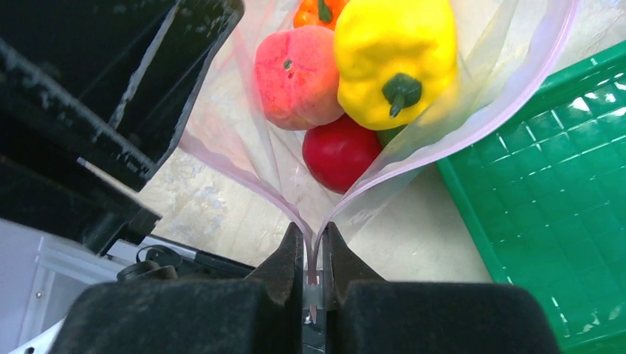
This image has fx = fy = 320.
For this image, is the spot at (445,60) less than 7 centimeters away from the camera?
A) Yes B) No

B)

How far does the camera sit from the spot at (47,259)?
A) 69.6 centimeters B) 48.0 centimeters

B)

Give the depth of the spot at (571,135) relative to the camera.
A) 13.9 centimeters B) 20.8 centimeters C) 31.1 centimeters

C)

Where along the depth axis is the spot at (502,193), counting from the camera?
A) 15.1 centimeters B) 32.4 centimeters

B)

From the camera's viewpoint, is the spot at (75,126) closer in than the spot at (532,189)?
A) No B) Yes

B)

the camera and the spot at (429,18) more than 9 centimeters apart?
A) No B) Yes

B)

